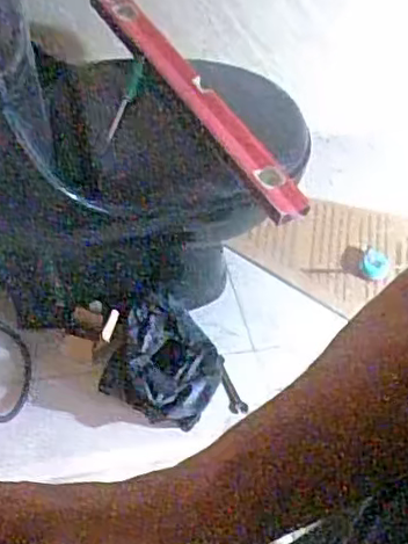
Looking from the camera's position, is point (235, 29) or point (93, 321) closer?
point (93, 321)

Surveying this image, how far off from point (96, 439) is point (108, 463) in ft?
0.191

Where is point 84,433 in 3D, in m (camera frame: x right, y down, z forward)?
(-0.227, 0.305, 1.301)

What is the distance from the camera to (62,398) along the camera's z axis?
1.277m

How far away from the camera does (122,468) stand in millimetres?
1335

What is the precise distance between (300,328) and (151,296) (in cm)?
33.9

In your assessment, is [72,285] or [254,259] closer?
[72,285]

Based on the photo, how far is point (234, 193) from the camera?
1173mm

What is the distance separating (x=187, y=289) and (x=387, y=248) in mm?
492

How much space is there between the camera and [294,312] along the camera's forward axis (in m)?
1.521

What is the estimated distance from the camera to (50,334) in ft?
4.332

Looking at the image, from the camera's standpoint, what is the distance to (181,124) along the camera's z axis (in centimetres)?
112.3

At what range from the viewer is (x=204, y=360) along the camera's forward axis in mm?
1364

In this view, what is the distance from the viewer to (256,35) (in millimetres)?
1604

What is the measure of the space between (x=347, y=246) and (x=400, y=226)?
13.1cm

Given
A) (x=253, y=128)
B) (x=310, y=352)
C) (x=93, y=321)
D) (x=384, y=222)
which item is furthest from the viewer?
(x=384, y=222)

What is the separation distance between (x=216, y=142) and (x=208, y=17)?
1.875 ft

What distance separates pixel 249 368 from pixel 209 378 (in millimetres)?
137

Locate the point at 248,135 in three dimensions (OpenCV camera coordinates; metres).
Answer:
(0.071, -0.217, 1.174)

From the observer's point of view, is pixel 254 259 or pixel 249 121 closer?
pixel 249 121

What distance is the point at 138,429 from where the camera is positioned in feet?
4.323

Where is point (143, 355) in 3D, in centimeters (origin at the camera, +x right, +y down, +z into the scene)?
(-11.2, 15.4, 129.0)

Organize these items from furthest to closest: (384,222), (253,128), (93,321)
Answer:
(384,222)
(93,321)
(253,128)
